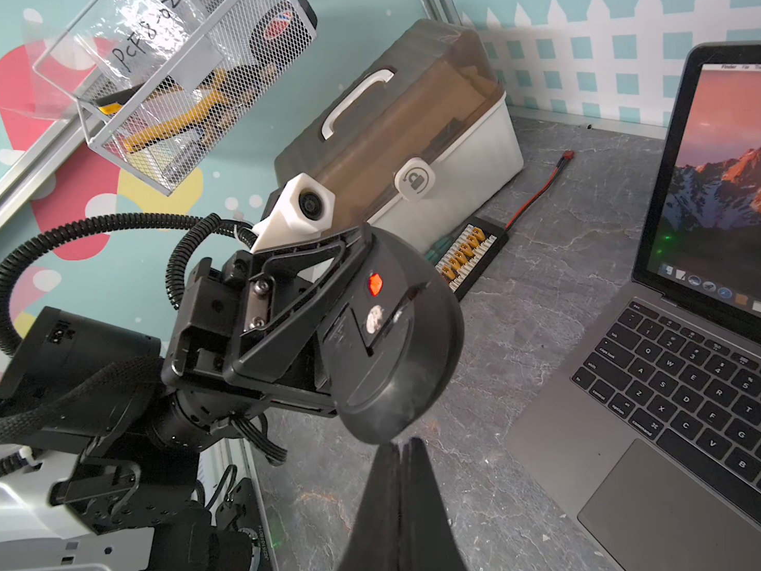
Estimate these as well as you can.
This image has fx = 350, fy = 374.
Query: On which side of the laptop, left or right as the camera sees it, should a brace go so it doesn't tip when the gripper pulls it sideways?
Result: left
Query: If you had to point to where the laptop isn't, would you point left or right of centre?
Result: left
